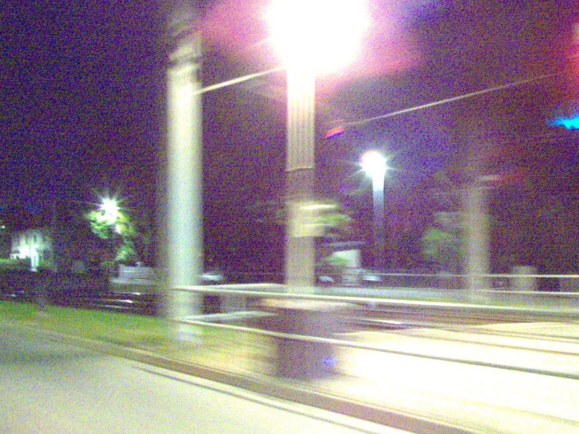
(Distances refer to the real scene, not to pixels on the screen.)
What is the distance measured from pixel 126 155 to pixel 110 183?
9.26ft

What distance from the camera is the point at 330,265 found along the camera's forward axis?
91.2ft

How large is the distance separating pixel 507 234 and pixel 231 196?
21720 millimetres

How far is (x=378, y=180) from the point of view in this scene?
25.6 metres

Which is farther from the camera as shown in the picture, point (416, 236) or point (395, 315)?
point (416, 236)

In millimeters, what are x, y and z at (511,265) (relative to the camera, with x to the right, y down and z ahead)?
(11029, 2323, 24212)

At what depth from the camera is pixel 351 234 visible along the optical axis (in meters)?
31.7

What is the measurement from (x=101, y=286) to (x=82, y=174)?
17.5 metres

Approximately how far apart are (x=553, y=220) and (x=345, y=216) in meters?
14.7

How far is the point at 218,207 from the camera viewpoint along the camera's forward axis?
35048 mm

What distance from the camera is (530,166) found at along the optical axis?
19758mm

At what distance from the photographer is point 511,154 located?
20.9m

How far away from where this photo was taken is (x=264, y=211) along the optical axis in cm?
2990

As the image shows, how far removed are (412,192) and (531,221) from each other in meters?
24.8

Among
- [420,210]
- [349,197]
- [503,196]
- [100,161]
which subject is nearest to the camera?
[503,196]

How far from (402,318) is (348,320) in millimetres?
1358

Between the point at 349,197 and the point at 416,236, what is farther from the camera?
the point at 416,236

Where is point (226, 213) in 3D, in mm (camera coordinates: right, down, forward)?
(-3897, -180, 32844)

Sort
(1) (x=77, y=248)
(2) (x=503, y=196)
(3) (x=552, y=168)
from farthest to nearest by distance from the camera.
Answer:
(1) (x=77, y=248) > (2) (x=503, y=196) > (3) (x=552, y=168)

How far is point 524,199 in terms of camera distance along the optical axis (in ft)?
65.7

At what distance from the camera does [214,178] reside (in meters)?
35.5

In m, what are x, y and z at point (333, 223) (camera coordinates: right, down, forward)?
(2.49, 0.38, 28.43)

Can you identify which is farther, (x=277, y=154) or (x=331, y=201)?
(x=277, y=154)
